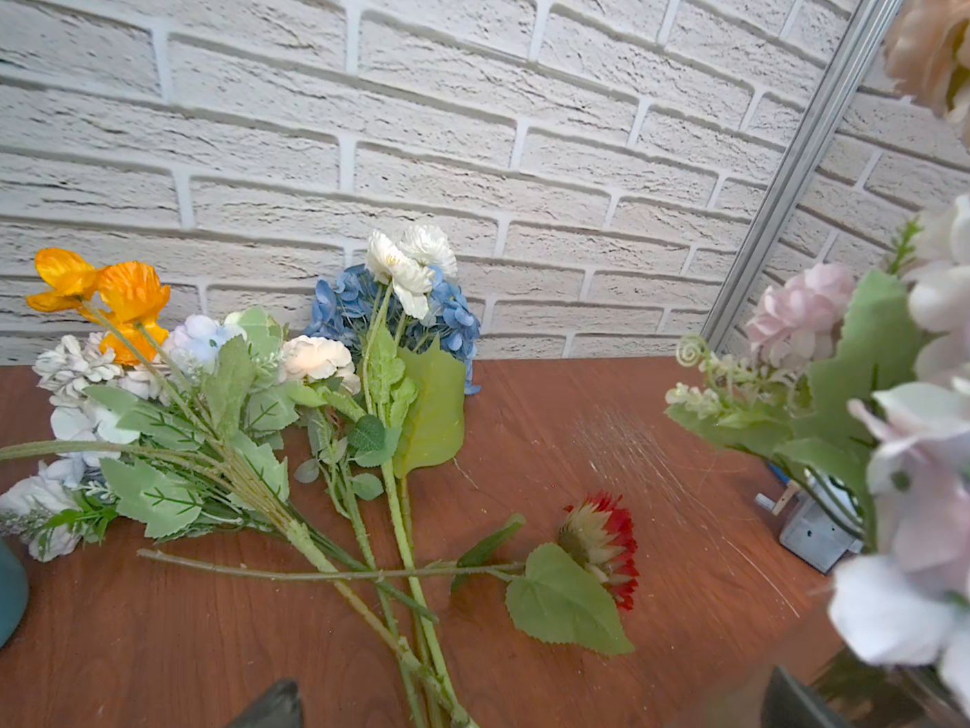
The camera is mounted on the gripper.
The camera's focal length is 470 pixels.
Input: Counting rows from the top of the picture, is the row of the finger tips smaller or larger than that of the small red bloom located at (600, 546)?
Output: larger
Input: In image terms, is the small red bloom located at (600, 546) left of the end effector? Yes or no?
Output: no
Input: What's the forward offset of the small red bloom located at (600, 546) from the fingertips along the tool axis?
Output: approx. 8.1 in
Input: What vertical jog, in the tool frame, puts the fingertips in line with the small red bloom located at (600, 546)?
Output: 5.5 in down
